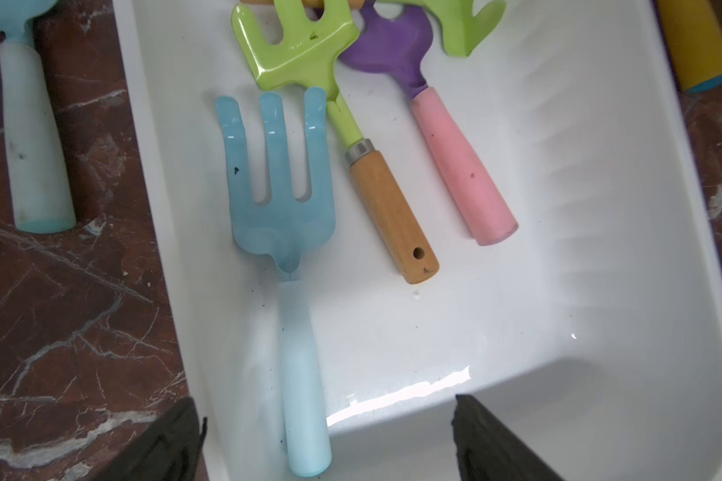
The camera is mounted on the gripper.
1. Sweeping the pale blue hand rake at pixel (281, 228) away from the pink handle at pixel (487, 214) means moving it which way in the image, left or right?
Left.
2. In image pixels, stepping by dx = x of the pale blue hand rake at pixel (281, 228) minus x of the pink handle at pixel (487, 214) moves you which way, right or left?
Left.
